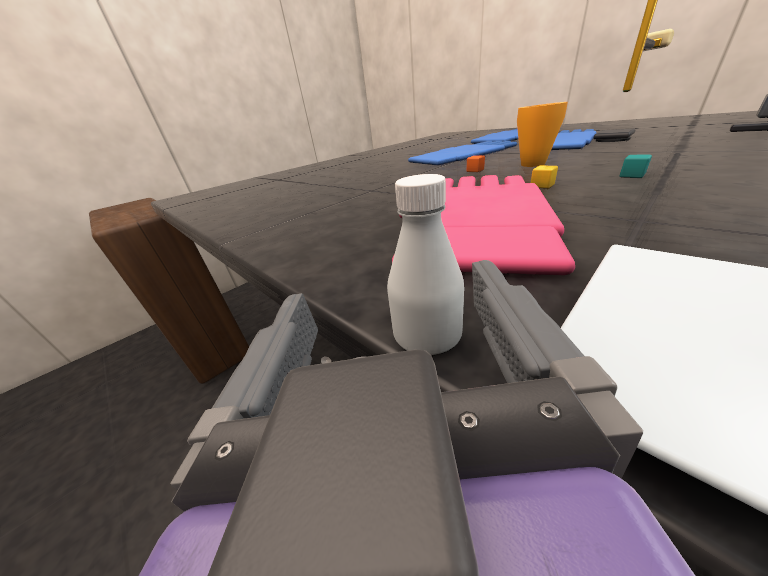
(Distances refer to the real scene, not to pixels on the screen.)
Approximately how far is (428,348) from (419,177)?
0.409 feet

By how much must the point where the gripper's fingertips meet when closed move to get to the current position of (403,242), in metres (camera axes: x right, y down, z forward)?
(0.010, -0.037, 0.029)

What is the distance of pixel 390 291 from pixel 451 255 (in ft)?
0.170

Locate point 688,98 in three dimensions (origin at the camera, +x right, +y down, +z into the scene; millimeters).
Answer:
(1389, -865, 1245)

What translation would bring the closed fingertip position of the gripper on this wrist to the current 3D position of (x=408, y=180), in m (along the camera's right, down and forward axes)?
(0.013, -0.075, 0.017)

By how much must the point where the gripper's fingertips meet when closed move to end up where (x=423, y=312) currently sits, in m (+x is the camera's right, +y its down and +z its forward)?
(0.025, 0.011, 0.036)

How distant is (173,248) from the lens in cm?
109.7

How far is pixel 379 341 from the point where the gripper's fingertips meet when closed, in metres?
0.093

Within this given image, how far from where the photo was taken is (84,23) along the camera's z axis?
1309mm

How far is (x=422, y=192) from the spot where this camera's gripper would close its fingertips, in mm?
66

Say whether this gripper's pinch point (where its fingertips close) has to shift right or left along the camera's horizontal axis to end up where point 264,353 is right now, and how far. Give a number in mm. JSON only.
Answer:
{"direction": "left", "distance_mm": 53}

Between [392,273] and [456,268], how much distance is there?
0.152 ft

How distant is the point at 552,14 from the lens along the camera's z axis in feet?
4.672

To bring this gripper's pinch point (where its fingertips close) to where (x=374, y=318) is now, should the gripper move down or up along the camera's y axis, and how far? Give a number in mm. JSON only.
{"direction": "down", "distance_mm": 24}

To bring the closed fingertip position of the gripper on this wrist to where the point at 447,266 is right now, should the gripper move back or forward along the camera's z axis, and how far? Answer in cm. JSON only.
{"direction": "forward", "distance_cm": 3.0}

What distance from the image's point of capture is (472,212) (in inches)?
16.86

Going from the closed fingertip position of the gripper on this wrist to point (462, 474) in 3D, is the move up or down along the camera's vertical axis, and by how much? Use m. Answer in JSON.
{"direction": "down", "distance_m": 0.031}

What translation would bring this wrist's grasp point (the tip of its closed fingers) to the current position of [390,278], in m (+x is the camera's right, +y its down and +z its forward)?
(0.002, -0.013, 0.049)

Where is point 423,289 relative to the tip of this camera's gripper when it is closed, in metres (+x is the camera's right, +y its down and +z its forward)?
(0.024, -0.005, 0.029)

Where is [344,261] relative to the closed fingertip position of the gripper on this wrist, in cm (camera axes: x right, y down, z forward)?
(-5.9, -4.4, 22.8)
